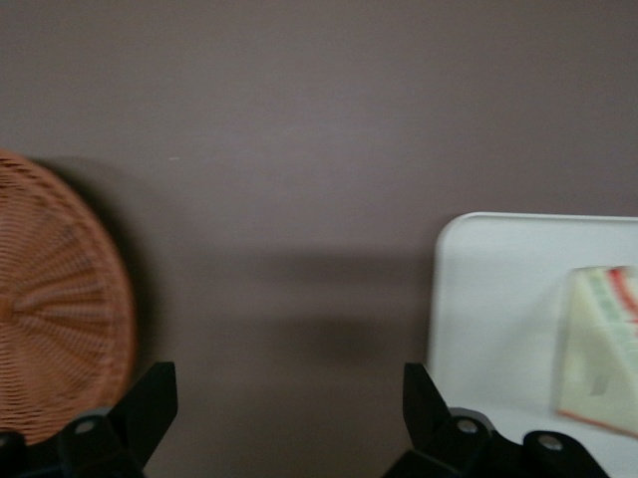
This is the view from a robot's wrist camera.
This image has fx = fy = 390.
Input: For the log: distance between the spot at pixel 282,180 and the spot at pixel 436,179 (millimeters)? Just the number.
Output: 139
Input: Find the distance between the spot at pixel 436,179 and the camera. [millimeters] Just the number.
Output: 349
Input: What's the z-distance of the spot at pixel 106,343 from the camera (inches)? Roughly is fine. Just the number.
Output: 14
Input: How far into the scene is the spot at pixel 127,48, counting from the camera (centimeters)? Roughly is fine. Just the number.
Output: 34
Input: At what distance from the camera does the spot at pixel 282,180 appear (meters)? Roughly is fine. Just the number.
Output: 0.35
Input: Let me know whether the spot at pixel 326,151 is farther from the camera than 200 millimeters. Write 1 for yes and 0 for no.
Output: 1
